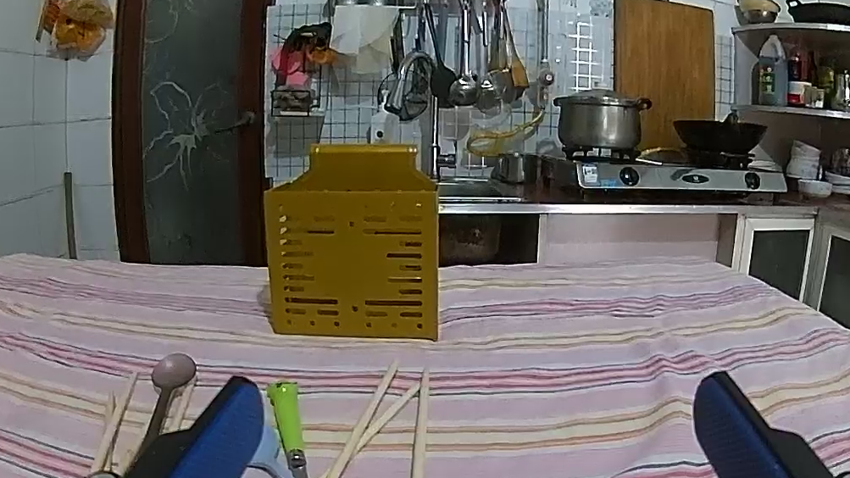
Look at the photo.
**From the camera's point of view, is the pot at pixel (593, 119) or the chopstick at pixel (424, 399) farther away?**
the pot

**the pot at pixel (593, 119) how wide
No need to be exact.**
23 cm

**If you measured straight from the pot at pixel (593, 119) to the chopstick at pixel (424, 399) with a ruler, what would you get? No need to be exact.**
120 cm

